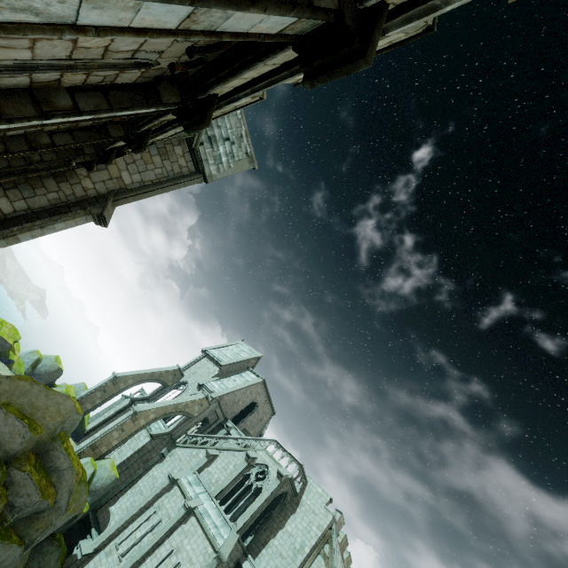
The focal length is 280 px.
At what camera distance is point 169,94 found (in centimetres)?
424

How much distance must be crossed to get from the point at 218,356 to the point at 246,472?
15461 mm

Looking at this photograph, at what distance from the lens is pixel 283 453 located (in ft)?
81.4

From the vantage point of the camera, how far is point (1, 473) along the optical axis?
12992mm

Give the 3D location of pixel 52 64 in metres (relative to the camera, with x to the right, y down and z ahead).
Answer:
(-2.34, -2.23, 2.88)

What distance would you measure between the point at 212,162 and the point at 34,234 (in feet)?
30.2

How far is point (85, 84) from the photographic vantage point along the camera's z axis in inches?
140

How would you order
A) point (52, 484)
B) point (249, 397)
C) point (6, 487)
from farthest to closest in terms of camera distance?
point (249, 397) > point (52, 484) > point (6, 487)

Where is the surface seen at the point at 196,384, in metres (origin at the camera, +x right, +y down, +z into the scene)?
(-10.34, 11.92, 33.59)

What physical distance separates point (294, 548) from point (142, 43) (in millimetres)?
28613

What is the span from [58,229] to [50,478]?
14.6m

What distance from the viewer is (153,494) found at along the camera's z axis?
22375mm

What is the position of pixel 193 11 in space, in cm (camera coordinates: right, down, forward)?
(-56, -168, 175)

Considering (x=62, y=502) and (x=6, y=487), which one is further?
(x=62, y=502)

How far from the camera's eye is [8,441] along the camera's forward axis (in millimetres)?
14875

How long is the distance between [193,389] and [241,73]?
34521mm

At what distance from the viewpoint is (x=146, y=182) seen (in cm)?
1410

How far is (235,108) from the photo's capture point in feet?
22.3

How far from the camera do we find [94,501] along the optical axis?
873 inches

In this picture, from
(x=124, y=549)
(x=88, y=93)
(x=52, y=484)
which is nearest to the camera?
(x=88, y=93)

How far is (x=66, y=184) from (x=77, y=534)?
26.1 meters

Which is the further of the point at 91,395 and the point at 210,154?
the point at 91,395

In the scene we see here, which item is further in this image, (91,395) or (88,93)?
(91,395)
